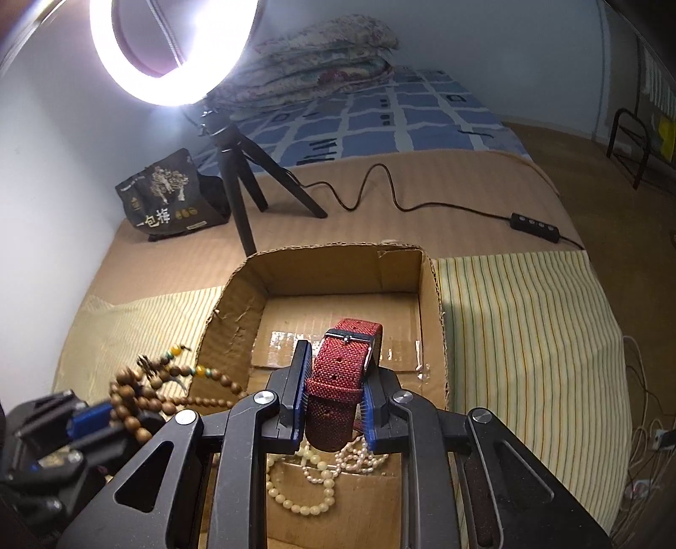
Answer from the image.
From the camera's viewpoint, the closer of point <233, 308> and point <328, 448> is point <328, 448>.
The direct distance between point <525, 370> and point <545, 234> works out to 17 cm.
Of the pair point <545, 234> and point <175, 235>, the one farther out is point <175, 235>.
In this image, the depth of point <230, 226> is roughly 39 cm.
A string stretched from point <328, 448> to point <165, 99> would measure 33 cm.
